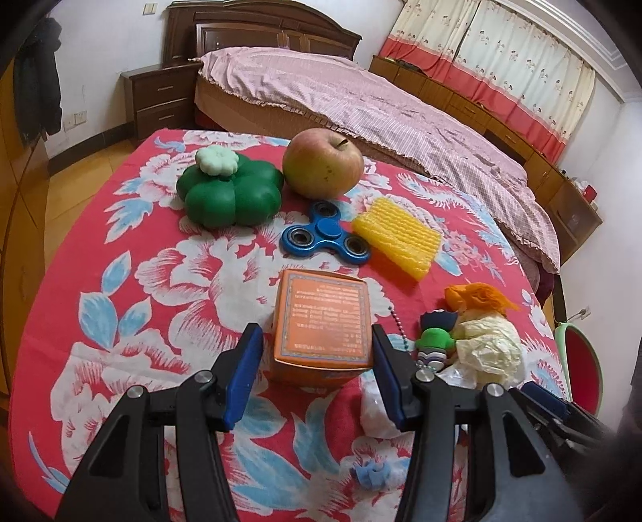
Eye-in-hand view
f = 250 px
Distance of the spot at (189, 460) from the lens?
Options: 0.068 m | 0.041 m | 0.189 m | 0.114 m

0.041 m

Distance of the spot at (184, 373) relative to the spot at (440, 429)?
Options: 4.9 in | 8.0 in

4.9 in

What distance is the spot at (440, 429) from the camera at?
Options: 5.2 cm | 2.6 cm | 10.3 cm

5.2 cm

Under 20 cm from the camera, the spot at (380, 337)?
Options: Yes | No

Yes

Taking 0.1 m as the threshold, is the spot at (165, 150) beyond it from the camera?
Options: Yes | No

Yes

